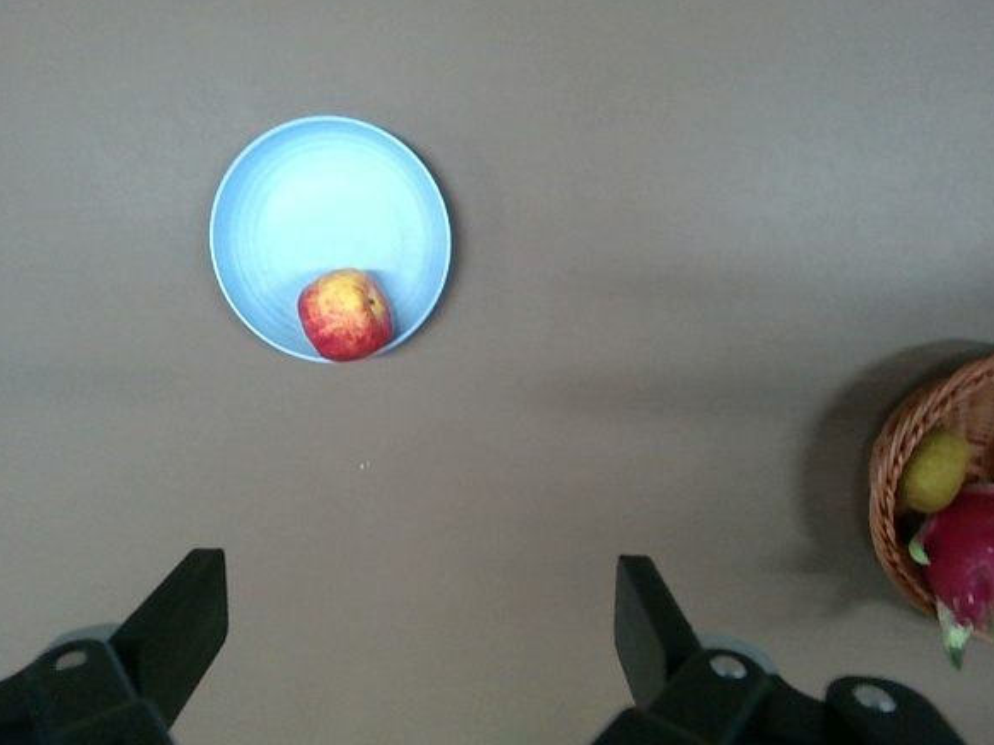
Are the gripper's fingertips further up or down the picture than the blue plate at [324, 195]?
Down.
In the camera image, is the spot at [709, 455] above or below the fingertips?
Above.
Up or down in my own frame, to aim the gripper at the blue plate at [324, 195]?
Up.
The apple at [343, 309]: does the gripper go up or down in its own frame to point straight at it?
Up.
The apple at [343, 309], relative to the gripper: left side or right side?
Left.
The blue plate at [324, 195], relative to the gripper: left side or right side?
Left.
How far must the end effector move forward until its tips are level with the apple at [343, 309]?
34.4 cm.
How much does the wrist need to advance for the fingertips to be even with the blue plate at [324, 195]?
40.2 cm.
